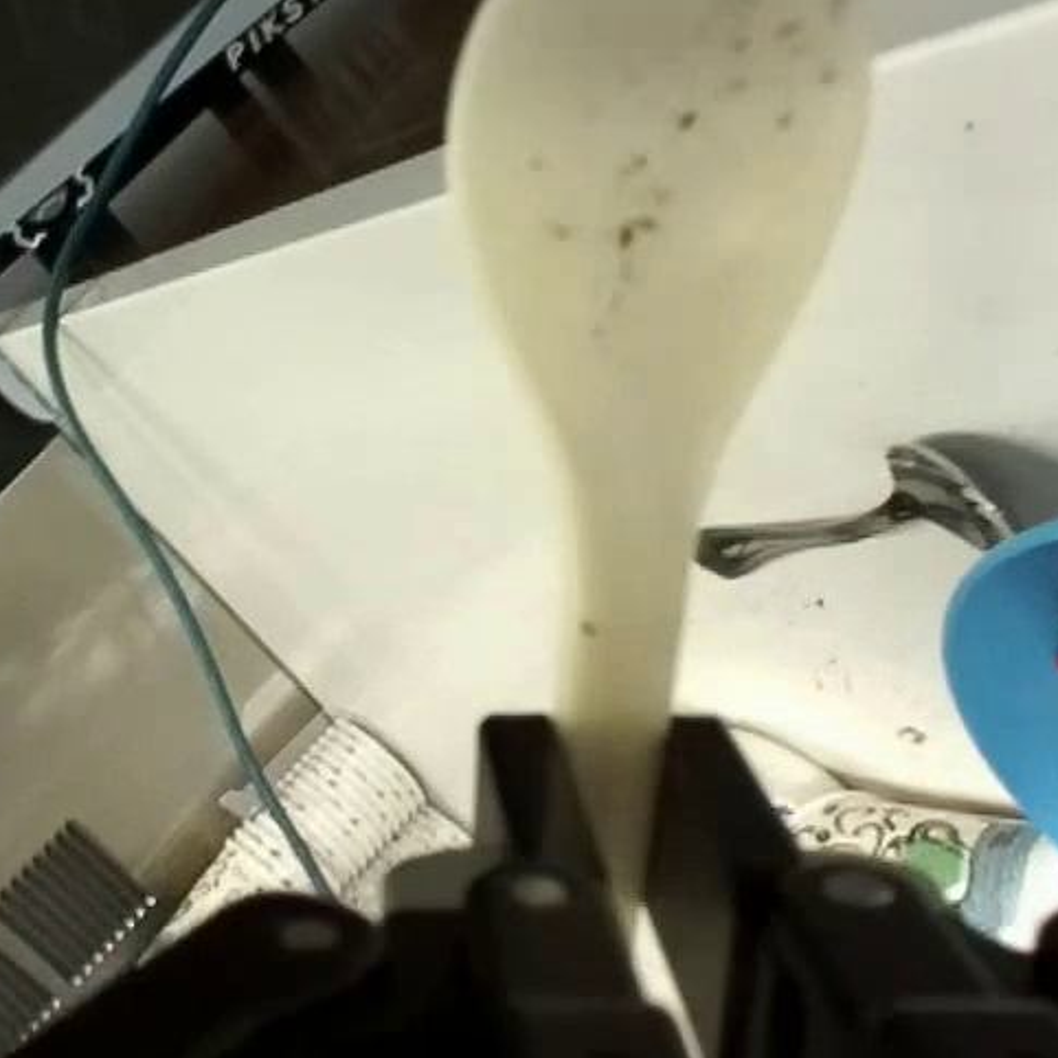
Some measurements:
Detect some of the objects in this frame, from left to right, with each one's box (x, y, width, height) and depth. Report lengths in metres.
1. white woven cloth: [162, 720, 308, 222]; 1.176 m
2. silver metal spoon: [696, 443, 322, 136]; 0.408 m

